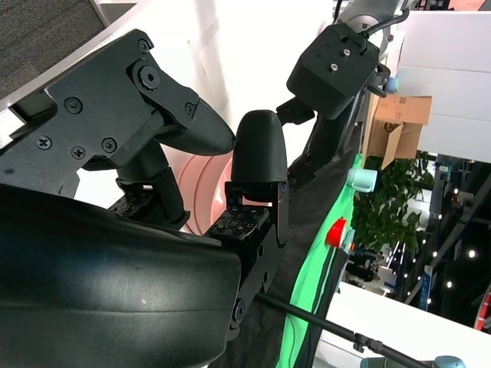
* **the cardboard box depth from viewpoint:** 6.4 feet
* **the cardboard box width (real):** 1.1 feet
